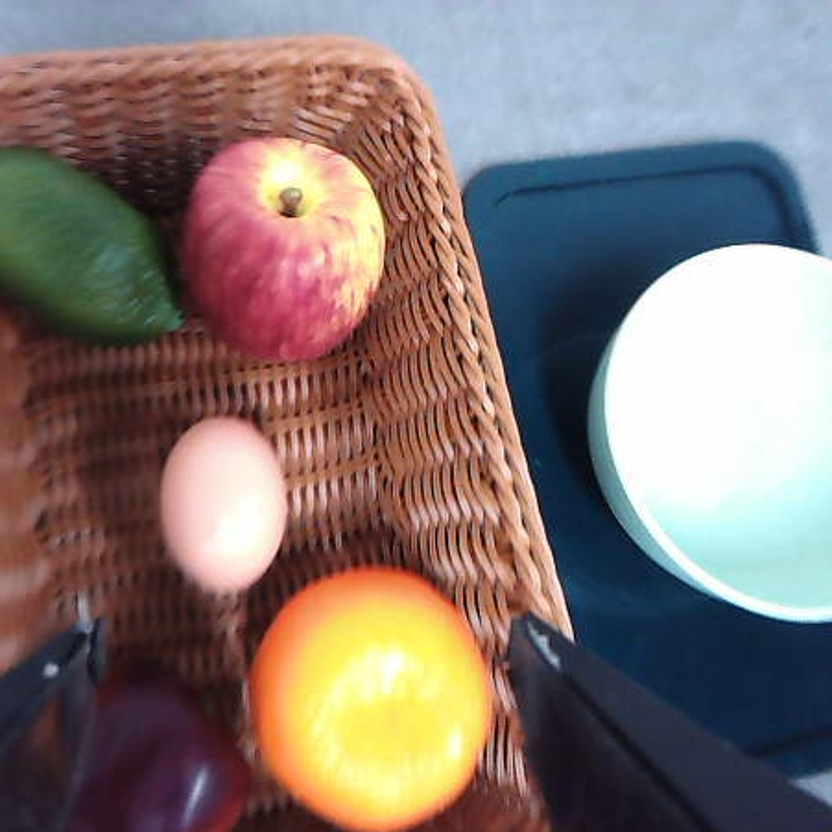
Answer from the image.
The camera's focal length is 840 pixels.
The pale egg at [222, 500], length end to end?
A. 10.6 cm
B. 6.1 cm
B.
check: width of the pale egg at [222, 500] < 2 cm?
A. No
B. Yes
A.
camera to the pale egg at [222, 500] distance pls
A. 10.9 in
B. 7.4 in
A.
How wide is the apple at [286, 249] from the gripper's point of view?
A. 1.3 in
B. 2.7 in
B.
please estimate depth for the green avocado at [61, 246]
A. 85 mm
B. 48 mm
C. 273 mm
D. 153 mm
C.
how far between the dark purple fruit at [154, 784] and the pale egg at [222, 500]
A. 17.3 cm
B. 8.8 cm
B.
